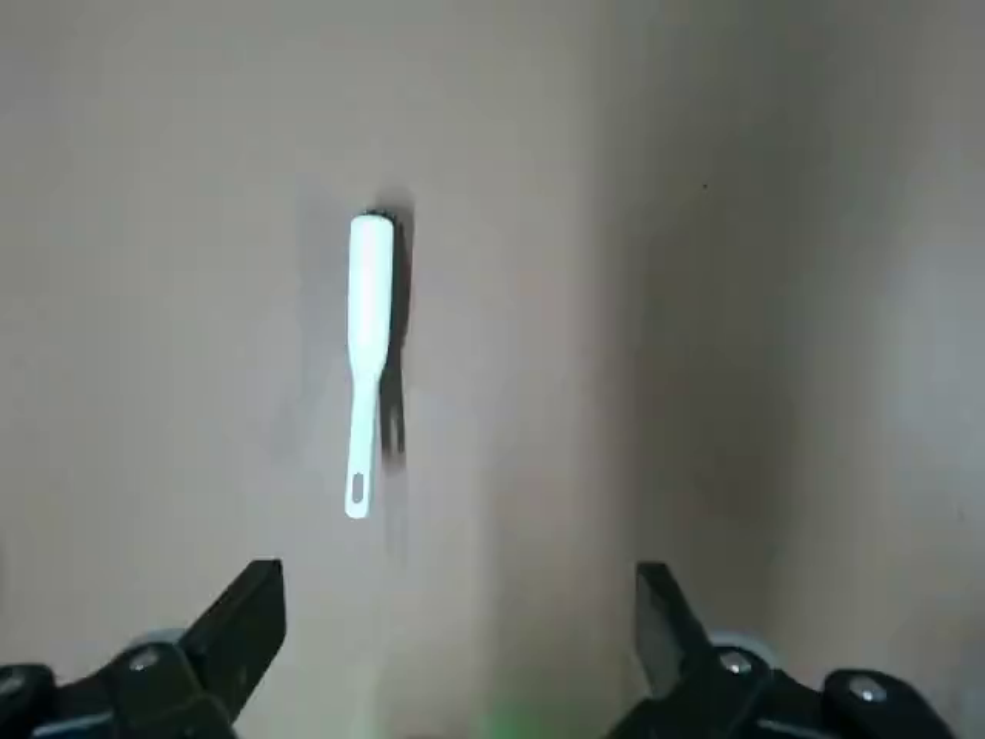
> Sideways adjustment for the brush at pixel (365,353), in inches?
left 4.8
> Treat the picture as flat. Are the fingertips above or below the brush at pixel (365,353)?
below
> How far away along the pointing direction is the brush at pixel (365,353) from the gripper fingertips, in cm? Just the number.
41.1
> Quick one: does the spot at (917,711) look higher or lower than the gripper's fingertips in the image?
lower
